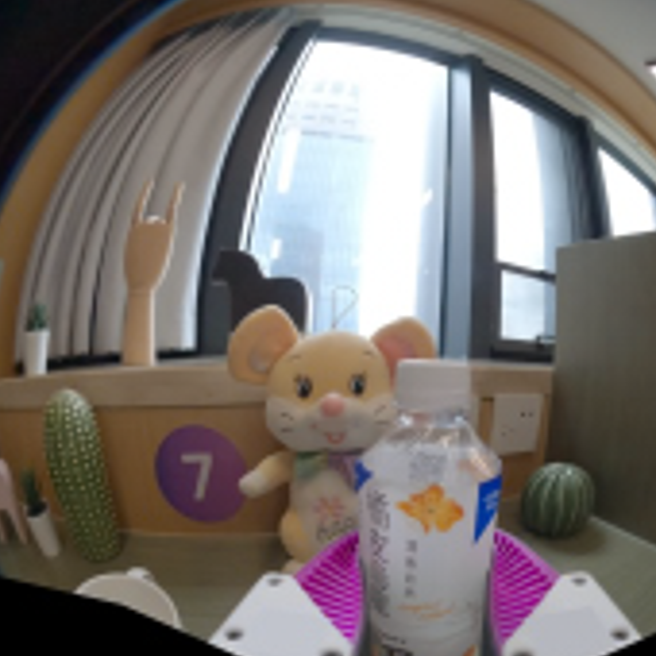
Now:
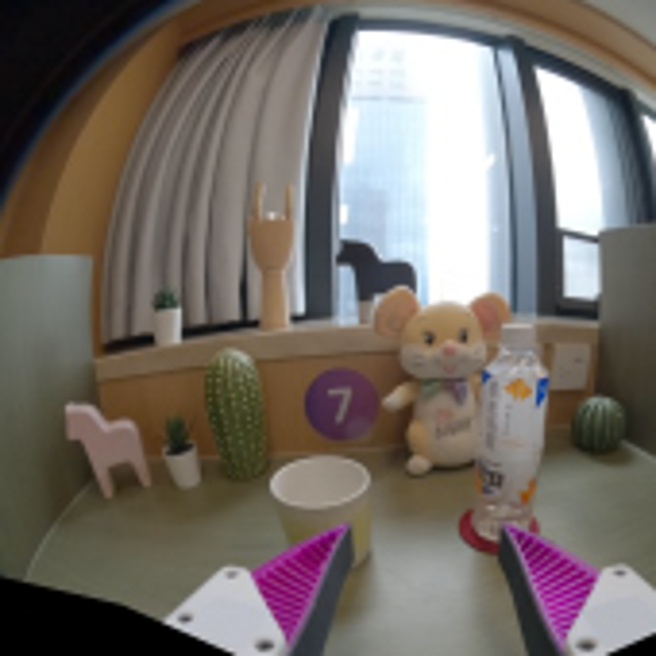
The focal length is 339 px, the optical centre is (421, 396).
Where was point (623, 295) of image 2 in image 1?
[587, 327]
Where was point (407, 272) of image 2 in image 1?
[298, 293]
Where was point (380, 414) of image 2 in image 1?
[250, 492]
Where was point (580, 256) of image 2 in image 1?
[520, 294]
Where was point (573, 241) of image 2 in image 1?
[512, 276]
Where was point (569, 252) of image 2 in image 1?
[507, 289]
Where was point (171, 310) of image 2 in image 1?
[38, 332]
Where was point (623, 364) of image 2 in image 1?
[586, 418]
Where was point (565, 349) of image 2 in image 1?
[508, 400]
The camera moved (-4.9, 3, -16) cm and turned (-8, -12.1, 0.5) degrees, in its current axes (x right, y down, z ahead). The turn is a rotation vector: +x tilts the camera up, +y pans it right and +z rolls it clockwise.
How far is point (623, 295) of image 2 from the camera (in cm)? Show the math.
Match in image 1: (587, 327)
Lens distortion: too large to triangulate
Depth by eye: about 51.2 cm
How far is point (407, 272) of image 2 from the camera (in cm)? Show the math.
Match in image 1: (298, 293)
Lens distortion: too large to triangulate
Depth by eye: about 54.3 cm
